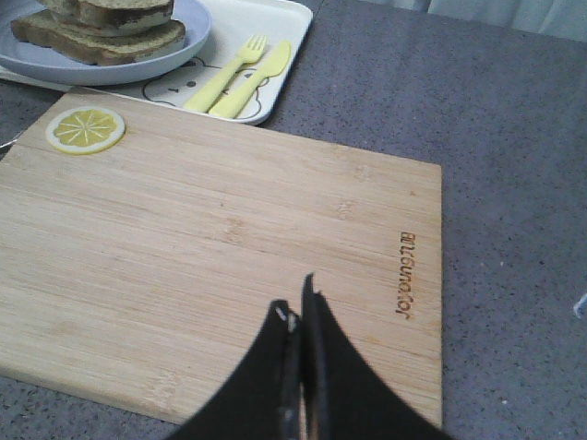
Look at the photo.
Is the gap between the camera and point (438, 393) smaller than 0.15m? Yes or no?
no
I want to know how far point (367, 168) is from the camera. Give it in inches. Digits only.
14.4
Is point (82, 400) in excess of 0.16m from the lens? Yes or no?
yes
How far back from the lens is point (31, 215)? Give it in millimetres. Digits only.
302
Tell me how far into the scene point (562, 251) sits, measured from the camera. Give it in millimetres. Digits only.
351
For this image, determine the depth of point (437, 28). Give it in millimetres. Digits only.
601
